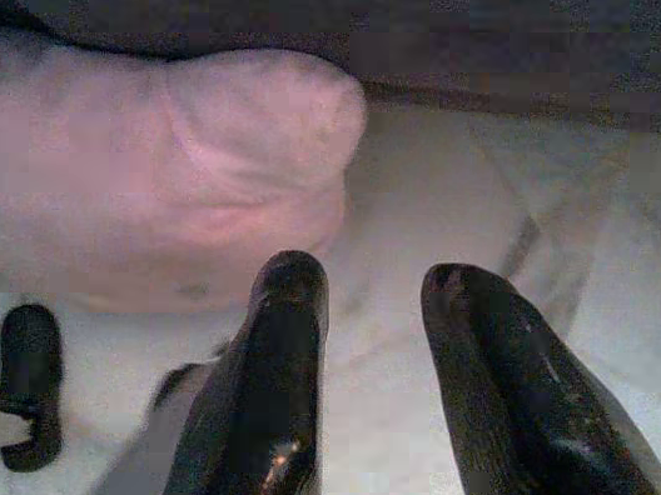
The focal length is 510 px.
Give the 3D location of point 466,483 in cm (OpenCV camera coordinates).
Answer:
(2.2, 3.8, 8.3)

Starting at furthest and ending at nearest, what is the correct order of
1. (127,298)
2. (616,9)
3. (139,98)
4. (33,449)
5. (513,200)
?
1. (513,200)
2. (33,449)
3. (127,298)
4. (139,98)
5. (616,9)

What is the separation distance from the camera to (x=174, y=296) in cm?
47.8

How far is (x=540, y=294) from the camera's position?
647 mm

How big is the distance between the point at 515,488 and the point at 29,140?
0.346 m

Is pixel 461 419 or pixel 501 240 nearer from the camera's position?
pixel 461 419

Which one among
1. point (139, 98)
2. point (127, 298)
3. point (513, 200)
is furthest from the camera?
point (513, 200)

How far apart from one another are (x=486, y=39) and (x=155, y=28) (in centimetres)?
18.6

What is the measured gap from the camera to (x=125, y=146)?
317mm

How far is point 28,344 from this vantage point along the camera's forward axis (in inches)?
22.32

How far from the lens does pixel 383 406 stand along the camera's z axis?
0.624 m

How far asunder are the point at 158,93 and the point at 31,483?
1.752 ft

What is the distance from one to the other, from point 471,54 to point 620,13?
0.077 meters

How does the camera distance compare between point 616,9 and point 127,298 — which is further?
point 127,298

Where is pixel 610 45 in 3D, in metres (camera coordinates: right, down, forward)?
(0.159, -0.115, 0.293)

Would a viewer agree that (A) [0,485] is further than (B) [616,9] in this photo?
Yes

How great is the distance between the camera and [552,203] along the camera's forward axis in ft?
2.150

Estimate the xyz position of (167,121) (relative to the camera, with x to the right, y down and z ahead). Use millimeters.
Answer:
(-101, -78, 310)

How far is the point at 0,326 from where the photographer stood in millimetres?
577

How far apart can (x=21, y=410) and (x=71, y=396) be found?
8.0 cm

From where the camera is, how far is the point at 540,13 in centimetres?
26.4

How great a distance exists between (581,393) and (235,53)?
0.930ft

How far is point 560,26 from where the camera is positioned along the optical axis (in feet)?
0.900
